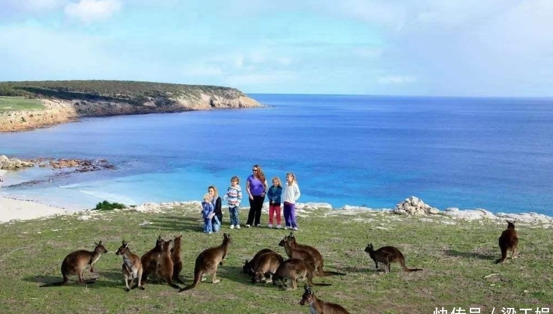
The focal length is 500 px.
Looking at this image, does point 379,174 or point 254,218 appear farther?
point 379,174

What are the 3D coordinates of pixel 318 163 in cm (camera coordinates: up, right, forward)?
(-84, 560, 6671)

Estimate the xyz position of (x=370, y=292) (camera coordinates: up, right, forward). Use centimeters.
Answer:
(-269, 186, 1003)

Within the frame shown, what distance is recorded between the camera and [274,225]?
17278mm

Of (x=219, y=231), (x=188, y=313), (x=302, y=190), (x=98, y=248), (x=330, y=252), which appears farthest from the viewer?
(x=302, y=190)

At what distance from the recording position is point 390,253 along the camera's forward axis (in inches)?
435

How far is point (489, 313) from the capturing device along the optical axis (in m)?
9.03

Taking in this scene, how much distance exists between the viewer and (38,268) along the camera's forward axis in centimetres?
1192

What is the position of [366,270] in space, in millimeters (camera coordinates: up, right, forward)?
(-2592, 2068, 11560)

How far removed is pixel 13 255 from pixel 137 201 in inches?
1059

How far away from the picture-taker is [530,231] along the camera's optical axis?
16279 millimetres

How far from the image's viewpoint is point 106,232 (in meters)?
16.0

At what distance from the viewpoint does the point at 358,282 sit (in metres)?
10.6

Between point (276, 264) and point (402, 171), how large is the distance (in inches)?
2026

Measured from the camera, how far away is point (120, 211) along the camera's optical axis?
66.0ft

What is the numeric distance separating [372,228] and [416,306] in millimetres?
7279

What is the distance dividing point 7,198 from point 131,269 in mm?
31935

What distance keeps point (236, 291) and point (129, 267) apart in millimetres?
2196

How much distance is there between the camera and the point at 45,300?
9.70 m

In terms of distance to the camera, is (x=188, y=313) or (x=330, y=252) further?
(x=330, y=252)

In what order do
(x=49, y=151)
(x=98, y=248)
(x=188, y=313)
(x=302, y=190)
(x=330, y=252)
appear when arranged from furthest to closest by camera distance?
(x=49, y=151), (x=302, y=190), (x=330, y=252), (x=98, y=248), (x=188, y=313)

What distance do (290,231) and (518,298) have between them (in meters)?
7.54
